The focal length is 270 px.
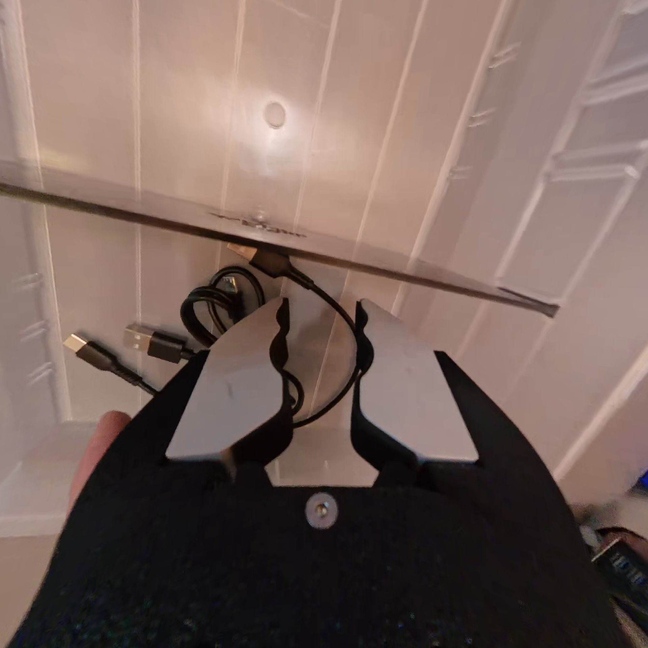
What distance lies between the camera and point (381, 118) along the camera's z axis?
12.5cm

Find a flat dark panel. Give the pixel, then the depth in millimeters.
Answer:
(350, 261), 74 millimeters

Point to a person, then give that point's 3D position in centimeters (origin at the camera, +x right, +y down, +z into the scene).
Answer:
[108, 421], at (-9.1, 4.1, 11.4)

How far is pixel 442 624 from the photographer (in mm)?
38

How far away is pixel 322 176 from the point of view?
130 millimetres

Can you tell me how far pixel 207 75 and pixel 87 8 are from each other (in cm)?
3.9

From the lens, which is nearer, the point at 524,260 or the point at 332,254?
the point at 332,254

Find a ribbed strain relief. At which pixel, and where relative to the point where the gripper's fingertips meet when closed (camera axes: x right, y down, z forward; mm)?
(126, 373), offset (-105, 37, 2)

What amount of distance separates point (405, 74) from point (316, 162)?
0.05 m

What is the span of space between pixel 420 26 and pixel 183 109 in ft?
0.34

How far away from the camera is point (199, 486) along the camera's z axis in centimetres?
5.6

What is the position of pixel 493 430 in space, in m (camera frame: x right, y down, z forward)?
(0.042, 0.026, 0.067)

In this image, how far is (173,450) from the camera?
0.206 ft

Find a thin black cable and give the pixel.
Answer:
[330, 301]

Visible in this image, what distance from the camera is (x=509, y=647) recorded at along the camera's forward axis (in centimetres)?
3.6

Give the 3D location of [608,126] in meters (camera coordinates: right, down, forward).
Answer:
(0.087, -0.061, 0.083)

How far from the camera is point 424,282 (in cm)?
8.2

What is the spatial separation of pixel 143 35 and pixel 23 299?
11.6cm

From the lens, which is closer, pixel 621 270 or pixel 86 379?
pixel 621 270

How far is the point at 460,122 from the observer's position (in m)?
0.13

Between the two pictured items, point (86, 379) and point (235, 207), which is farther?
point (86, 379)
